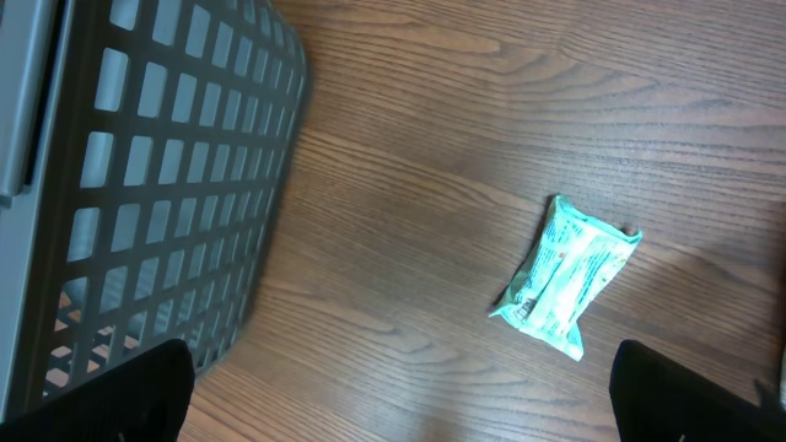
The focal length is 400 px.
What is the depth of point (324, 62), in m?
0.393
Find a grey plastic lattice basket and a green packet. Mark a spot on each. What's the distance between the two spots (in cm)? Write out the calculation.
Grey plastic lattice basket: at (140, 197), depth ≈ 20.9 cm
Green packet: at (577, 258), depth ≈ 34.1 cm
Gap in the image plane ≈ 29.4 cm
Depth gap = 34.1 - 20.9 = 13.2 cm
Distance = √(gap in the image plane² + depth gap²) = √(29.4² + 13.2²) = 32.2 cm
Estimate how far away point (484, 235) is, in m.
0.372
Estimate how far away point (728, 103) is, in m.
0.315
